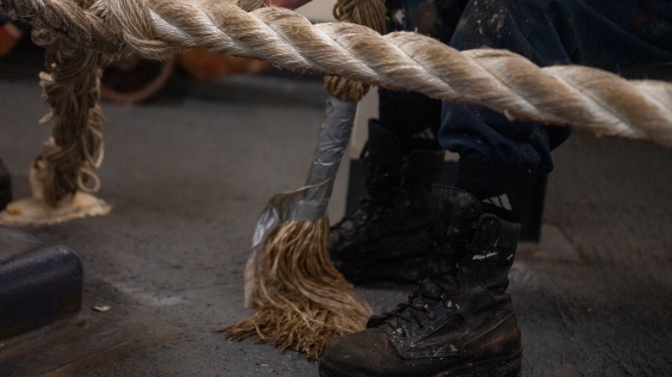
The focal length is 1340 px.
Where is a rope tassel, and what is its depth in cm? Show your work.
Pixel: (302, 258)
Opposite edges: (287, 349), (331, 98)
Span in the image = √((331 - 287)² + (349 - 98)²) = 255 px
True span ≈ 38.8 cm
Depth = focal length × true span / span in the image = 1340 × 38.8 / 255 = 203.9 cm
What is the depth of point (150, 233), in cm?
234.1
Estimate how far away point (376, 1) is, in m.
1.996
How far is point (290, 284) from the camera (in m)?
2.033
